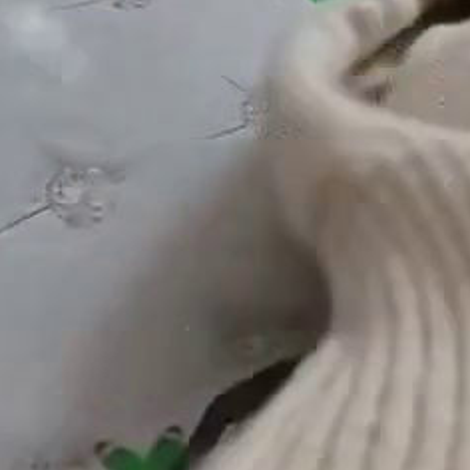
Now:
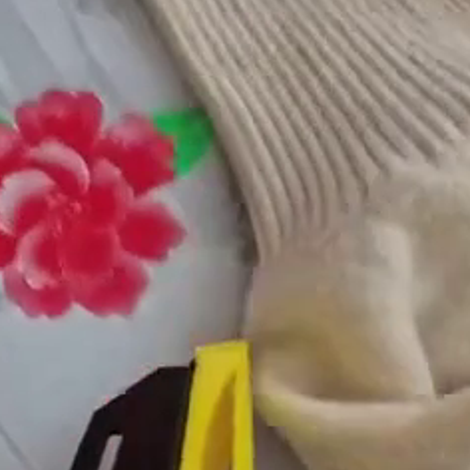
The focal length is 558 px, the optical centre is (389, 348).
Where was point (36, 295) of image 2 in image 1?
out of view
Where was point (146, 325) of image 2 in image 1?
out of view
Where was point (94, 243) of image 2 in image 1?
out of view
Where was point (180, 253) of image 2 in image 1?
out of view
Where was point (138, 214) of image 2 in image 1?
out of view
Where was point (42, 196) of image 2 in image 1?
out of view
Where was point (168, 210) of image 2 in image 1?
out of view
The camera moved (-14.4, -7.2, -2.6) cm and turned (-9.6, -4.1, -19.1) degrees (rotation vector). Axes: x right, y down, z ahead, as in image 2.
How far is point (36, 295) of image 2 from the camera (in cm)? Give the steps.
Match in image 1: out of view, so can't triangulate
Depth by eye ~ 15.8 cm
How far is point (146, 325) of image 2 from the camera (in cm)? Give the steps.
Match in image 1: out of view, so can't triangulate
Depth by eye ~ 17.6 cm
